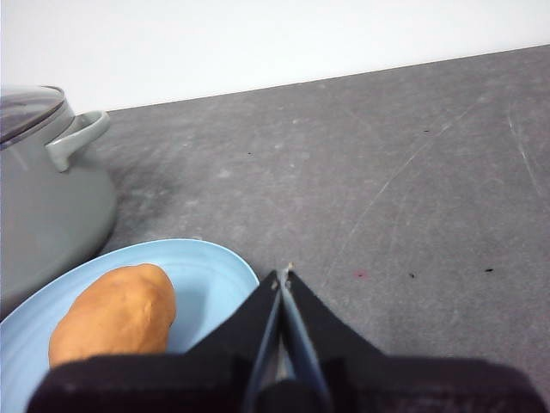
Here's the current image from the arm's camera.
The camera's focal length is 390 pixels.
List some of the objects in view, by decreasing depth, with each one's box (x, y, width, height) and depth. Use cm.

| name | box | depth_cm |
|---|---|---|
| gray pot with lid | [0, 86, 116, 232] | 31.6 |
| light blue plate | [0, 239, 259, 174] | 31.1 |
| orange-brown potato | [49, 264, 127, 103] | 23.1 |

